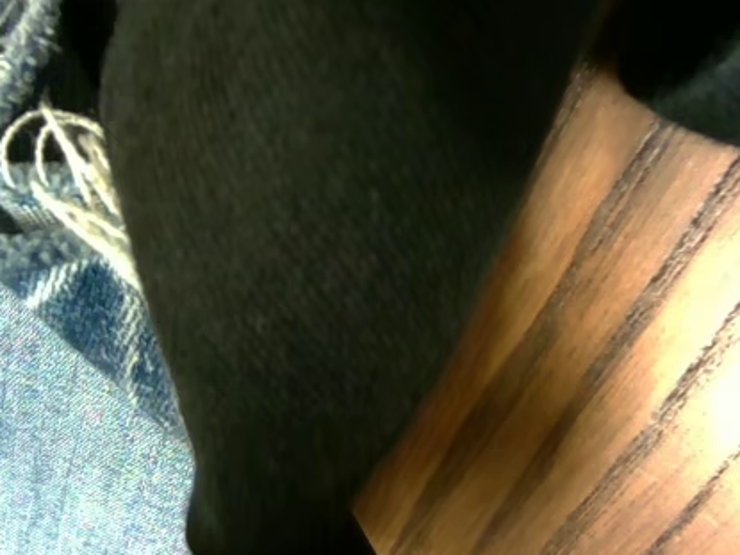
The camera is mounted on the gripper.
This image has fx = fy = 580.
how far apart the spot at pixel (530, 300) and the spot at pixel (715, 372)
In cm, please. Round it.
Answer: 2
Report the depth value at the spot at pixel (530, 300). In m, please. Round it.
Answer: 0.08
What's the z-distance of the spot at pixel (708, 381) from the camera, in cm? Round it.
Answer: 8
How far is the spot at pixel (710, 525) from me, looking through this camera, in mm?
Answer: 86
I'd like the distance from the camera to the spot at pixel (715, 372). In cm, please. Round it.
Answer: 8
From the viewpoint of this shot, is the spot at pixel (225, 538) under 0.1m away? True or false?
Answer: True
